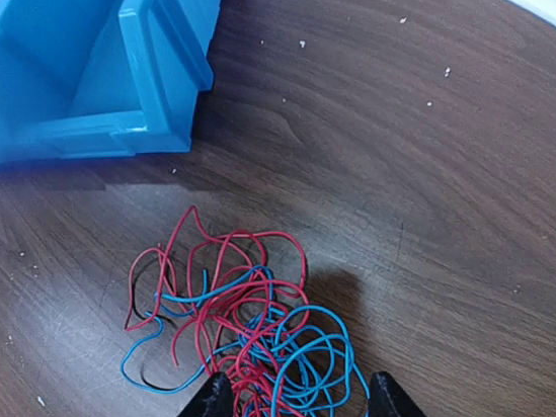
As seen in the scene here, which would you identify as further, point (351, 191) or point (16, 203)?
point (16, 203)

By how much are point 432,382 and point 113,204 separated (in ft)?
0.809

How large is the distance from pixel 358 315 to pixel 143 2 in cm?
20.4

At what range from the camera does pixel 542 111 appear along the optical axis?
0.671ft

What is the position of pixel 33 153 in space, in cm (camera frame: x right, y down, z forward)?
(-18.9, -4.2, 21.8)

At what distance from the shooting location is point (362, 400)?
0.587 feet

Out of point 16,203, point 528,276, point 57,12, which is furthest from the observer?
point 16,203

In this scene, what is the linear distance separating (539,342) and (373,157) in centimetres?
17.0

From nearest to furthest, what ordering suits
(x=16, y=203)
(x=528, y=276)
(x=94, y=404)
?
(x=528, y=276) < (x=94, y=404) < (x=16, y=203)

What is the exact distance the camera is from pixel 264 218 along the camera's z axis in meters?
0.215

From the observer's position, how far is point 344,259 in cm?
20.2

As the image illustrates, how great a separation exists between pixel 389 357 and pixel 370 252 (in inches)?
2.57

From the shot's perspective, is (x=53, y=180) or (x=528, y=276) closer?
(x=528, y=276)

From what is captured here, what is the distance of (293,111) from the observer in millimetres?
231

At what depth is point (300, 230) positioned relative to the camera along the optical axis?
0.690 feet

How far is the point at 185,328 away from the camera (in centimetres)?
20.5

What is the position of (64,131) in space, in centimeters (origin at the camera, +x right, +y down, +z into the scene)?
(-14.1, -5.0, 19.3)

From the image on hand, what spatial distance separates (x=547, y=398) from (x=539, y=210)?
0.432 ft

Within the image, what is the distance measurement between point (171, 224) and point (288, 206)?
79mm

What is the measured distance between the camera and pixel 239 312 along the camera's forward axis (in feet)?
0.666

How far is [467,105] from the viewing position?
0.703 ft

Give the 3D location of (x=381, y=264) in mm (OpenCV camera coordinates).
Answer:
(62, 34, 198)

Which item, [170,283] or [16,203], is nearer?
[170,283]
